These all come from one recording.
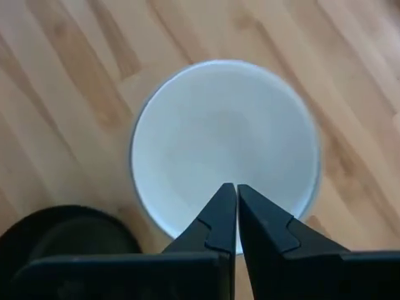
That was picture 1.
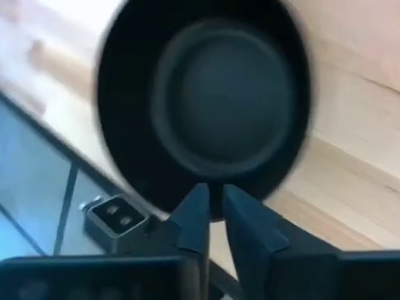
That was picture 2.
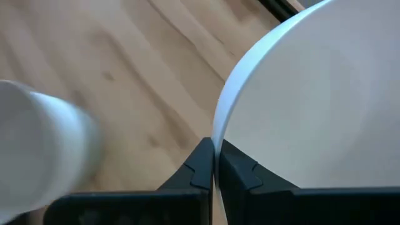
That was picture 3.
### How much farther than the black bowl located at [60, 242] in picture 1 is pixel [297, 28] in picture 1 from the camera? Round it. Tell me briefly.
5 cm farther.

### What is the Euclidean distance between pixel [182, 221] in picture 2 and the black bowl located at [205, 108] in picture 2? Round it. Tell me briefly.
That's roughly 17 cm.

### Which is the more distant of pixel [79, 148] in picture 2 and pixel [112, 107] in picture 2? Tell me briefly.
pixel [79, 148] in picture 2

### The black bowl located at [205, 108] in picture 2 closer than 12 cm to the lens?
Nope

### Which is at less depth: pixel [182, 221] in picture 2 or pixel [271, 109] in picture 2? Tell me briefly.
pixel [182, 221] in picture 2

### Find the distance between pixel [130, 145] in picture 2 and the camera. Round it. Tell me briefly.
It's about 22 cm away.

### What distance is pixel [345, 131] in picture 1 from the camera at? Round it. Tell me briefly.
About 37 cm.

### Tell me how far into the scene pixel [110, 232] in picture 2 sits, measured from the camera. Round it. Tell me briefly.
I'd estimate 24 cm.

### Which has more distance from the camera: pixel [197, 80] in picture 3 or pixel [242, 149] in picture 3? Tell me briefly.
Pixel [197, 80] in picture 3.

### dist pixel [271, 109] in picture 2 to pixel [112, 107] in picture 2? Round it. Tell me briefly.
approx 13 cm

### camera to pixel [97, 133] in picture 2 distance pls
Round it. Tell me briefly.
The camera is 31 cm from pixel [97, 133] in picture 2.

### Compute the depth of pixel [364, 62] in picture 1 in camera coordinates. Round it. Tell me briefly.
It's 38 cm away.

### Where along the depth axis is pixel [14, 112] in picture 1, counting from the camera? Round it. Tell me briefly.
35 cm, roughly.

